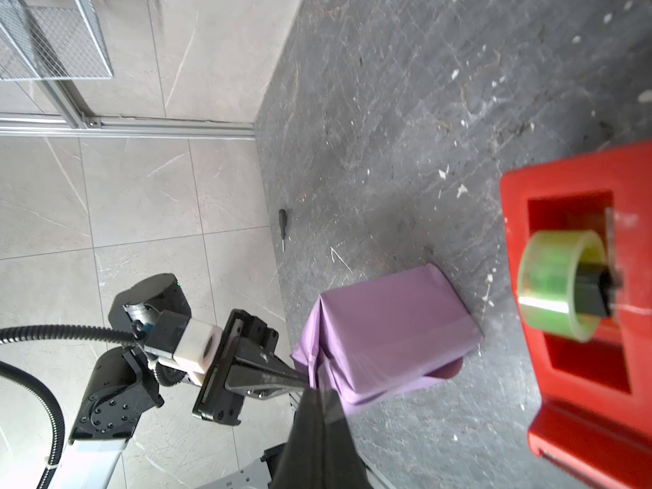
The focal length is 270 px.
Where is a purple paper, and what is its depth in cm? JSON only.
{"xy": [390, 333], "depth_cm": 21.2}
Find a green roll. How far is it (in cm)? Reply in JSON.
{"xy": [555, 252], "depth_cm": 12.3}
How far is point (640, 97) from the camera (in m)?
0.142
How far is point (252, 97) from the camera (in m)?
0.722
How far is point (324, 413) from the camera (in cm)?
8.0
